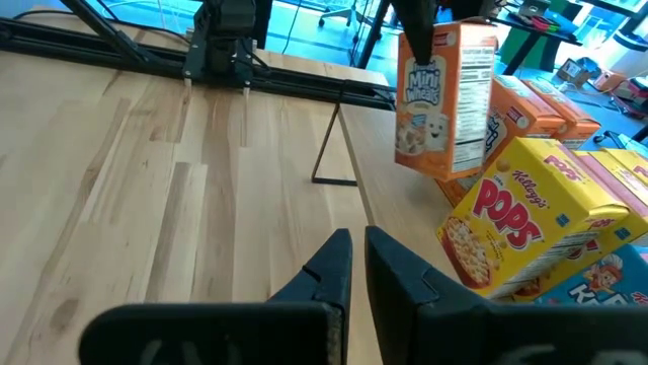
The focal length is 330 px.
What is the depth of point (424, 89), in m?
0.273
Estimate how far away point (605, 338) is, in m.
0.035
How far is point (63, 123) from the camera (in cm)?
46.8
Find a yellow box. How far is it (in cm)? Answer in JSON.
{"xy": [539, 207], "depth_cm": 21.6}
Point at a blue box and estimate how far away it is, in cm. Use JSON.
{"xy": [611, 283], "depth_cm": 18.2}
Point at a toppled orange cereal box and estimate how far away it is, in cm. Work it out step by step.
Pixel: (443, 87)
Opposite edges: (441, 179), (448, 23)
Size in pixels = √((448 - 441)² + (179 - 23)²) = 156 px
True size ≈ 12.4 cm
Distance = focal length × true size / size in pixels = 330 × 12.4 / 156 = 26.2 cm
